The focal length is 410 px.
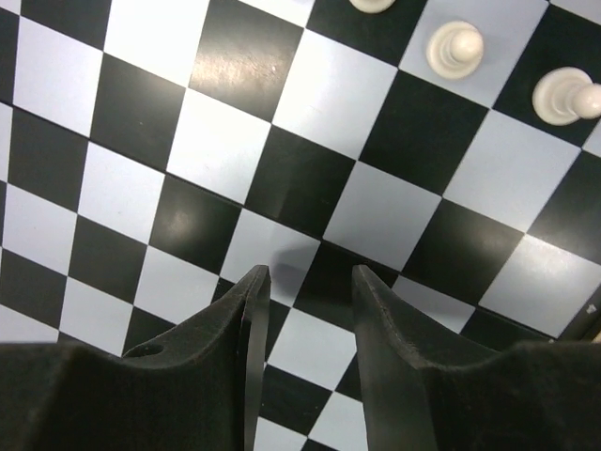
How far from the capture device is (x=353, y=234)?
148 millimetres

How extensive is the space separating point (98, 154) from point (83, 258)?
48mm

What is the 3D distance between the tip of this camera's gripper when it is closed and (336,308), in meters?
0.02

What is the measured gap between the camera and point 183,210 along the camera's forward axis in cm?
15.7

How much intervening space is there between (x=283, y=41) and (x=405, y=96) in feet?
0.14

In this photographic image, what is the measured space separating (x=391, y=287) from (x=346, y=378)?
48 mm

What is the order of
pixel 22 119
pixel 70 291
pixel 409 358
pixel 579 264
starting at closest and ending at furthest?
pixel 409 358, pixel 579 264, pixel 22 119, pixel 70 291

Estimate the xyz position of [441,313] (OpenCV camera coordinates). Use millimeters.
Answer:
(54, 33, 153)

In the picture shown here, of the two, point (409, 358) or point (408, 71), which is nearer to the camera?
point (409, 358)

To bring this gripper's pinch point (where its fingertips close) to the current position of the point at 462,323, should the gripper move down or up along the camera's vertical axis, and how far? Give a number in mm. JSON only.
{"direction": "down", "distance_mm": 20}

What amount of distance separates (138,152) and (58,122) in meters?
0.03

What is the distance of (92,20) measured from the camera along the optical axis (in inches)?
5.46

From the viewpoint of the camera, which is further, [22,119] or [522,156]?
[22,119]

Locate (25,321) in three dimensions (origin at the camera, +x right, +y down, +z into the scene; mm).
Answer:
(-129, 45, 194)

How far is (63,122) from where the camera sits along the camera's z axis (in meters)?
0.15

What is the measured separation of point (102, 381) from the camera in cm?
3.9

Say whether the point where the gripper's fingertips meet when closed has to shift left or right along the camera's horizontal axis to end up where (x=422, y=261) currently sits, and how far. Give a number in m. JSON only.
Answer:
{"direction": "right", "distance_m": 0.041}

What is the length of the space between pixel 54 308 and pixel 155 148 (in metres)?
0.10

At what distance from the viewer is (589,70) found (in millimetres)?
116

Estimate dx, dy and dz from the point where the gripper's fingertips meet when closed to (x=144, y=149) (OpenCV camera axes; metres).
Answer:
(-0.061, -0.045, 0.002)

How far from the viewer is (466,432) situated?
0.05m

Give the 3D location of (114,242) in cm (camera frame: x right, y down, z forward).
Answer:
(-7.6, 0.7, 16.9)

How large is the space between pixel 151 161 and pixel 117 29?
0.146 feet

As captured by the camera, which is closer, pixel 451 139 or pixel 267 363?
pixel 451 139

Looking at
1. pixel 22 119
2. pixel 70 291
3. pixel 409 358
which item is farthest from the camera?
pixel 70 291

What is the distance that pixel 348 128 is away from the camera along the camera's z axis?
135 mm

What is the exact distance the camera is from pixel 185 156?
14.9 cm
